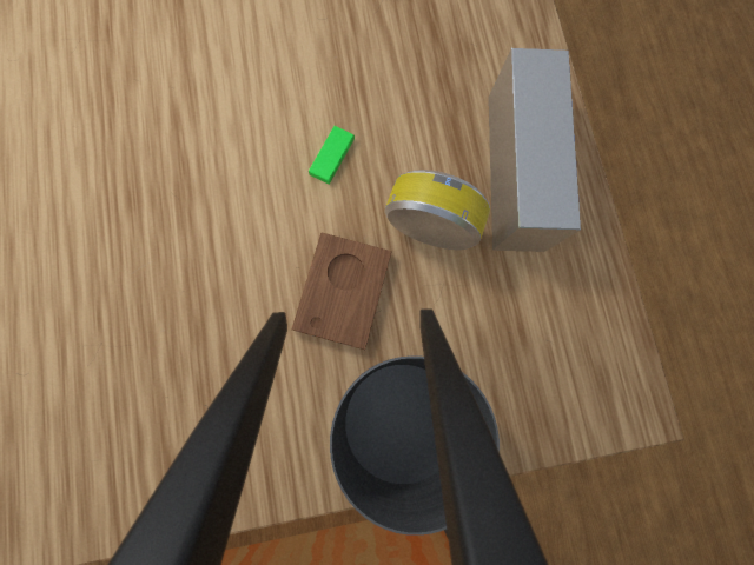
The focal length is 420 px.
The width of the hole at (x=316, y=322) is 0.4 in.
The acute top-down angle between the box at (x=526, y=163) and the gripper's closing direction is 88 degrees.
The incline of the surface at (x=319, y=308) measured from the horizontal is 0 degrees.
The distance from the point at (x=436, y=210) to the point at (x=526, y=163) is 3.6 in.
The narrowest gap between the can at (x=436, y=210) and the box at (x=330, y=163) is 2.6 in.
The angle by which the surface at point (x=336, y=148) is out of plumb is 89 degrees.
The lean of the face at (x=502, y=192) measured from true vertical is 0 degrees.
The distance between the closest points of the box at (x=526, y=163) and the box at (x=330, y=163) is 5.3 in.
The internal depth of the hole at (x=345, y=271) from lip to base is 0.2 in.
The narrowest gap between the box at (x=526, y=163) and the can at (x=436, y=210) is 0.6 in.
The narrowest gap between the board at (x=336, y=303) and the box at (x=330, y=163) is 2.0 in.
